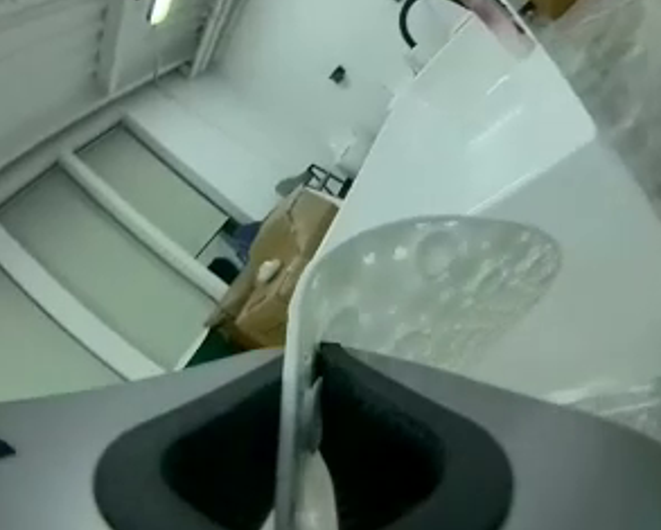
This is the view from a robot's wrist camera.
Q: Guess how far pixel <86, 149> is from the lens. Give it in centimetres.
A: 291.9 cm
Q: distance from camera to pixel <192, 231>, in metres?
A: 3.323 m
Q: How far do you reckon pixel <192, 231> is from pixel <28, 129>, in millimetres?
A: 1850 mm
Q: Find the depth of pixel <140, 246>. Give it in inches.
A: 116.9 in
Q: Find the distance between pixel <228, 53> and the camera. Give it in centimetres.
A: 369.1 cm
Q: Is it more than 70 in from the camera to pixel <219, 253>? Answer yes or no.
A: yes
